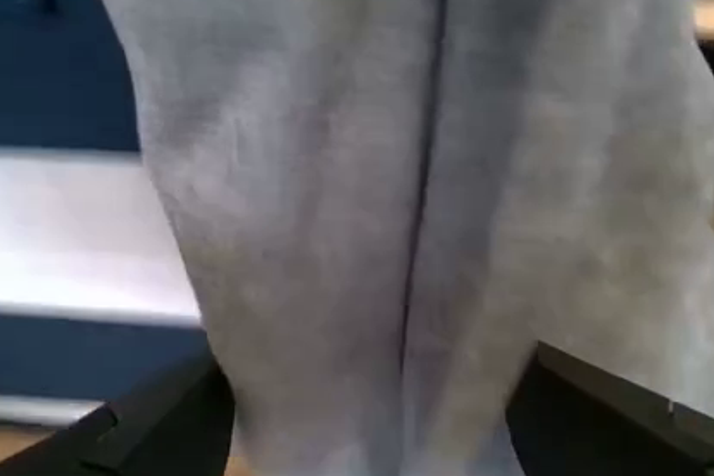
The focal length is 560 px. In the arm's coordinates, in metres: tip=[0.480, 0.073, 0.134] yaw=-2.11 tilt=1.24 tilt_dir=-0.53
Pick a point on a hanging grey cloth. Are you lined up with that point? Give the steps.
Hanging grey cloth: at (421, 219)
Spot straight below the gripper: (371, 368)
Gap right in the picture ≈ 0.009 m
Gap up in the picture ≈ 0.011 m
Picture right, in the arm's axes = (cos(yaw), sin(yaw)) = (cos(-2.11), sin(-2.11)) = (-0.513, -0.858)
Picture up, in the arm's axes = (-sin(yaw), cos(yaw)) = (0.858, -0.513)
Move = gap right · picture right + gap up · picture up = 0.009 · (-0.513, -0.858) + 0.011 · (0.858, -0.513) = (0.005, -0.013) m
Goal = tip + move = (0.480, 0.073) + (0.005, -0.013) = (0.485, 0.060) m
Length of the move = √(0.005² + (-0.013)²) = 0.014 m
Lined up (within 0.02 m)? 0.014 < 0.02, so yes
